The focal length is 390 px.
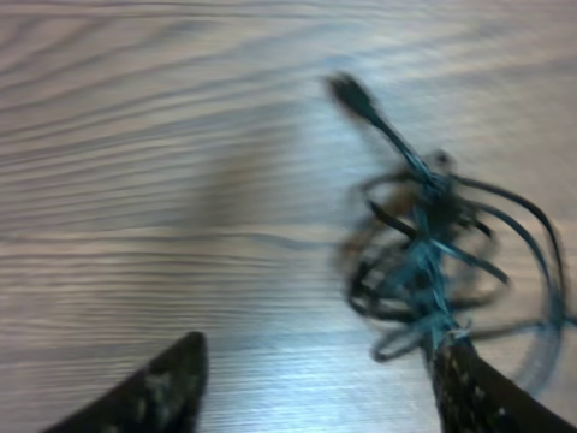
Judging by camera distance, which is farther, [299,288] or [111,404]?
[299,288]

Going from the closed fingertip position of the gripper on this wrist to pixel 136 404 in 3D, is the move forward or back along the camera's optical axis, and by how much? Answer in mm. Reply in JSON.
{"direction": "back", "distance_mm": 31}

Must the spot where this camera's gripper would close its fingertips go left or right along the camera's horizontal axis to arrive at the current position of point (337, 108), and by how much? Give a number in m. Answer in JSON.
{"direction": "right", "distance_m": 0.021}

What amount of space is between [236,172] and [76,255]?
10.9 cm

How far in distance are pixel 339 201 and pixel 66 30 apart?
182 mm

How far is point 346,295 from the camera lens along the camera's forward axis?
254 mm

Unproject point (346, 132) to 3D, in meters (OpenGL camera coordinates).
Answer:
(0.036, 0.051, -0.238)

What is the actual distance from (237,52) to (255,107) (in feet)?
0.11

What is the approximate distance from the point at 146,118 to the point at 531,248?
261 millimetres

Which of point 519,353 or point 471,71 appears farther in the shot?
point 519,353

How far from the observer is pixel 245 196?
0.24m

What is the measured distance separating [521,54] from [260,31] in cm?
16.2

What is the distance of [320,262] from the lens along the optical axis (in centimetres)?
25.0

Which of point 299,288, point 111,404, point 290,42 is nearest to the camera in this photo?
point 111,404

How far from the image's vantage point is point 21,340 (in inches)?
10.08

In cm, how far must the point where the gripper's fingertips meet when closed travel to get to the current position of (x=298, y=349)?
17.3

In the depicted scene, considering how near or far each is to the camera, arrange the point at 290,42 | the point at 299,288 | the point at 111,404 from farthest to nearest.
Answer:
1. the point at 299,288
2. the point at 290,42
3. the point at 111,404

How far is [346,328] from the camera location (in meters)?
0.26

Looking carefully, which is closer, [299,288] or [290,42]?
[290,42]

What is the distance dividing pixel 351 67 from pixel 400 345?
184mm

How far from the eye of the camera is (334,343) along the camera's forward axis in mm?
259

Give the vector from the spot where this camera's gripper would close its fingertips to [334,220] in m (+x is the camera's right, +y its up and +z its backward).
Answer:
(0.021, 0.031, -0.151)

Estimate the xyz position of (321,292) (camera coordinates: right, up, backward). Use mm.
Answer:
(22, -50, -253)

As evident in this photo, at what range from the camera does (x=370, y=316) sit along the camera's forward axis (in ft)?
0.84

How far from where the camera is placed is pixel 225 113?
0.24m

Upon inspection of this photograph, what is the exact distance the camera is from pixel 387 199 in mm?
244

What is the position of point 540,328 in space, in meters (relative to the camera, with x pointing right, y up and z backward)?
(0.179, -0.080, -0.259)
